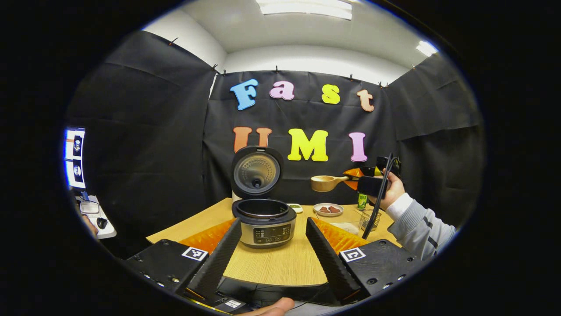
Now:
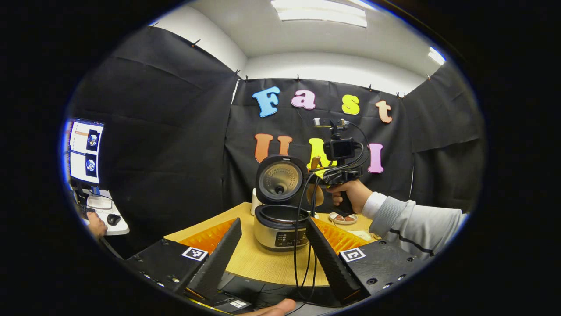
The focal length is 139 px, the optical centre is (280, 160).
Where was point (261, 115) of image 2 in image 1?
[239, 108]
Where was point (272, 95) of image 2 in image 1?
[250, 87]
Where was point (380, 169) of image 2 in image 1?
[364, 158]
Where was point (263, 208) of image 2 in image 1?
[240, 203]
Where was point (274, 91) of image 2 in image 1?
[252, 83]
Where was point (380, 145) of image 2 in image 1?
[362, 134]
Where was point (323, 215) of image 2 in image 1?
[307, 207]
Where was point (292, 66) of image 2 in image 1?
[272, 59]
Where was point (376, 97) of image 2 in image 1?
[358, 86]
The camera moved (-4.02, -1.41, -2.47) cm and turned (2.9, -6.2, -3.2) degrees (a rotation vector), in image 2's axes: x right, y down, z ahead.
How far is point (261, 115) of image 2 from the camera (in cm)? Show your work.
In image 1: (239, 108)
Lens distortion: too large to triangulate
Depth ≈ 120.7 cm
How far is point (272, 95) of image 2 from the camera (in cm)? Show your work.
In image 1: (250, 87)
Lens distortion: too large to triangulate
Depth ≈ 120.7 cm
